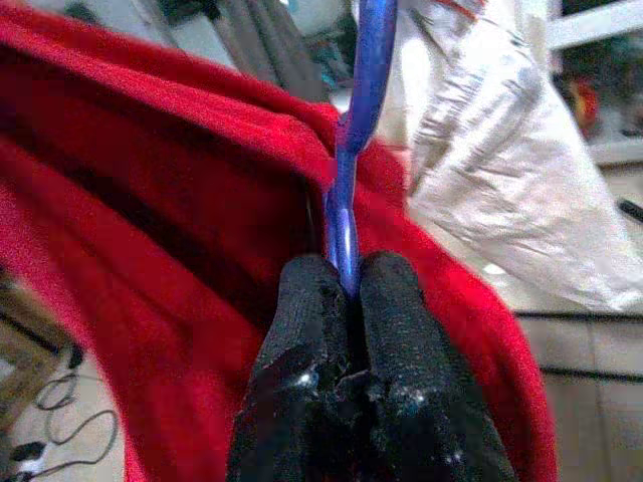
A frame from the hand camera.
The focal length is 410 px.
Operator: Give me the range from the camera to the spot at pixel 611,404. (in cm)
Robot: 78.8
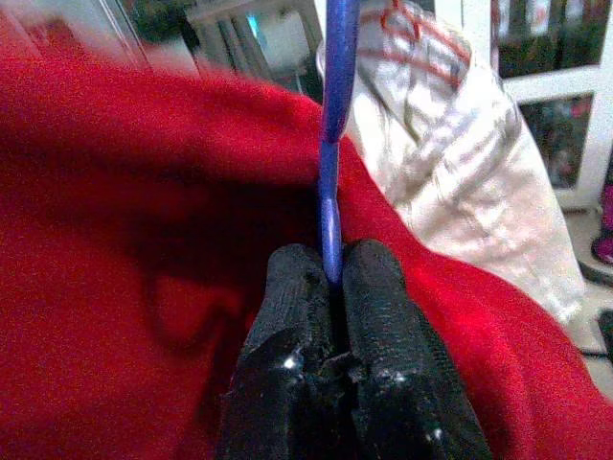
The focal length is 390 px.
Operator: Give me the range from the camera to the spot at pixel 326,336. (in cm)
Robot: 6.6
